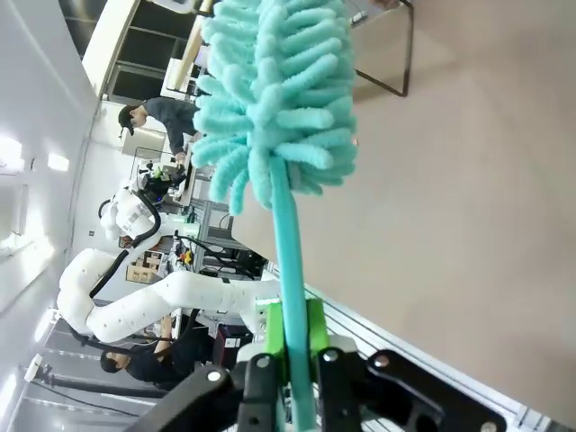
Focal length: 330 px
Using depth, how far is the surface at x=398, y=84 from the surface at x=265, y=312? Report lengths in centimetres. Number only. 79.2
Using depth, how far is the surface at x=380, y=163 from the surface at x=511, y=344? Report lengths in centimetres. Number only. 36.2
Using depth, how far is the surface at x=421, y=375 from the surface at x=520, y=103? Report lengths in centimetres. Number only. 38.2
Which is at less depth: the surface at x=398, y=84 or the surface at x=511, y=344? surface at x=511, y=344
